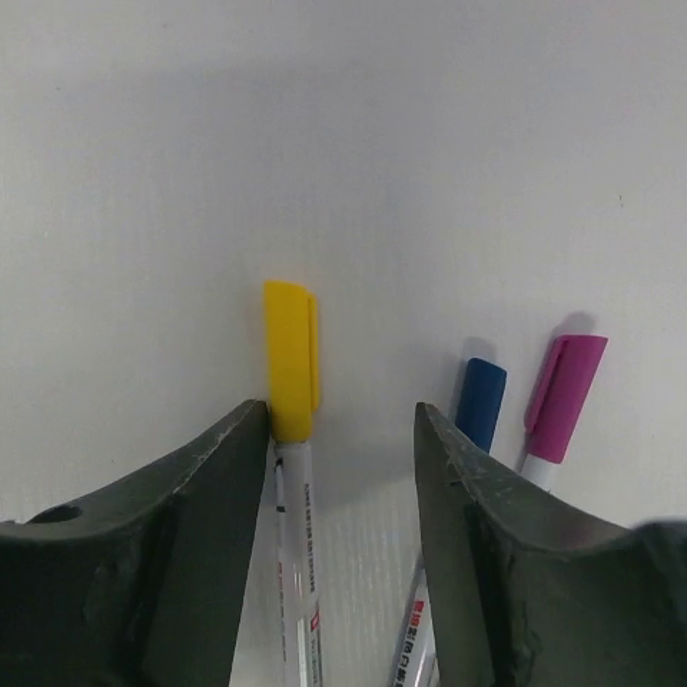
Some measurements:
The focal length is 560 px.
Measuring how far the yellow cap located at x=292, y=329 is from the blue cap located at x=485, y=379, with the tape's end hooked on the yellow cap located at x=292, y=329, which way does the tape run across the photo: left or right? Right.
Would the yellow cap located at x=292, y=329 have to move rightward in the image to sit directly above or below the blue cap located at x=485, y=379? Yes.
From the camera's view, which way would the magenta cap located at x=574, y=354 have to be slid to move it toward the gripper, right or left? Left.
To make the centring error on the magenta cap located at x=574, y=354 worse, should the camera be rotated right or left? Left.
